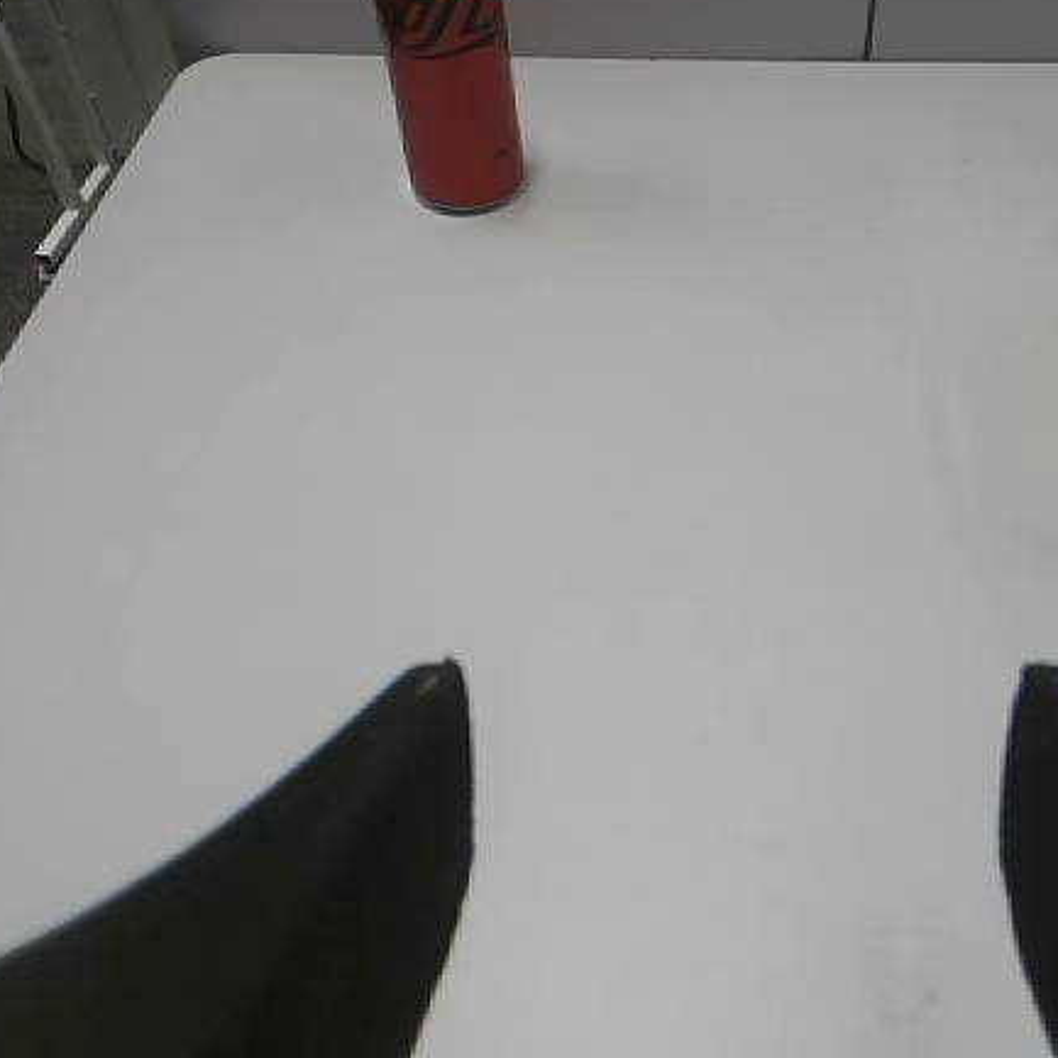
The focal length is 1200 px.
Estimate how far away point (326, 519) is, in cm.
43.8
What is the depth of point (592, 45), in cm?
67.5
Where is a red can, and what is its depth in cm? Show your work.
Pixel: (443, 47)
Edge pixels: (388, 54), (506, 39)
Span in pixels = sqrt((506 - 388)**2 + (54 - 39)**2) = 119 px
Actual span ~ 5.1 cm
Distance = focal length * actual span / span in pixels = 1200 * 5.1 / 119 = 51.4 cm
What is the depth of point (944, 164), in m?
0.61
